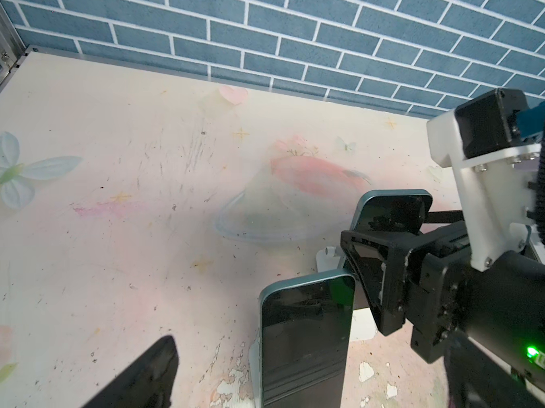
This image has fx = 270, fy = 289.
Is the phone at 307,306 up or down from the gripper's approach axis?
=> Down.
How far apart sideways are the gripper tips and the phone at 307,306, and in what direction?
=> Left by 0.2 cm.
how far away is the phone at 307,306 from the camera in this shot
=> ~18.2 cm.
